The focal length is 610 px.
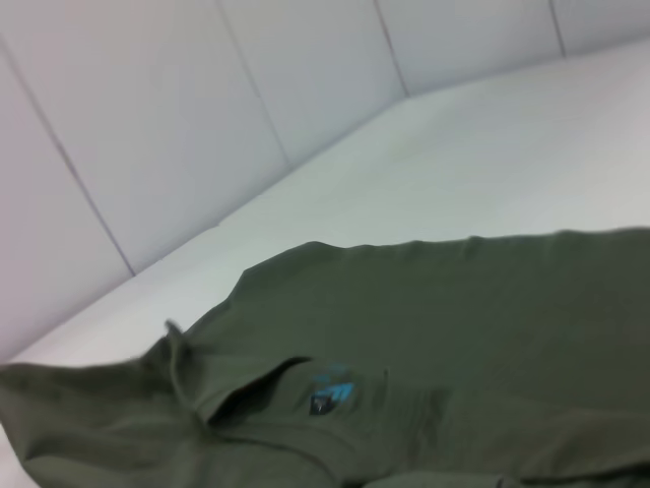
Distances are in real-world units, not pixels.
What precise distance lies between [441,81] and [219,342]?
3.013 ft

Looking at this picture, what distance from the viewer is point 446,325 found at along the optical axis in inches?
18.47

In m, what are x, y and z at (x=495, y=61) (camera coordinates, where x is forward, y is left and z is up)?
(1.238, -0.328, 0.369)

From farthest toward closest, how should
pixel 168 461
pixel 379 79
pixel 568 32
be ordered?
pixel 379 79
pixel 568 32
pixel 168 461

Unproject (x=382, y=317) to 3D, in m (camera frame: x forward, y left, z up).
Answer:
(0.523, -0.044, -0.061)

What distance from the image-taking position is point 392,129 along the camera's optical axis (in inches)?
46.81

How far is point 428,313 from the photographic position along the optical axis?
498 mm

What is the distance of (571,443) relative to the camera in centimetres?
32.1

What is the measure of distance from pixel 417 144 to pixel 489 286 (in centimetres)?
55.0

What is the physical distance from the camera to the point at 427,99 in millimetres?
1326

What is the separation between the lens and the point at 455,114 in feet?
3.586

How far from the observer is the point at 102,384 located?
1.918 feet

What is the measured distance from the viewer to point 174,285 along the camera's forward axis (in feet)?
2.811

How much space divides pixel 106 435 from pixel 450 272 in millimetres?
322

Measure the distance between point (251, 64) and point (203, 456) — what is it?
2.735 feet

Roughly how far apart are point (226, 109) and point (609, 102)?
617mm

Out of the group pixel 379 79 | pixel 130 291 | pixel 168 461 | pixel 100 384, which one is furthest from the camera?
pixel 379 79

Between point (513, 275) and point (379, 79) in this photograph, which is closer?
point (513, 275)

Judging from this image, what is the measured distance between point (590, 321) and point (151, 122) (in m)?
0.783

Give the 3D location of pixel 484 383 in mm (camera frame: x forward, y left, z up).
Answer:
(392, -98, -87)

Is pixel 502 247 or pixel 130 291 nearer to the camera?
pixel 502 247

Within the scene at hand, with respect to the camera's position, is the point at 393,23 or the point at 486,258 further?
the point at 393,23

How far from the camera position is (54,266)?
2.943 feet
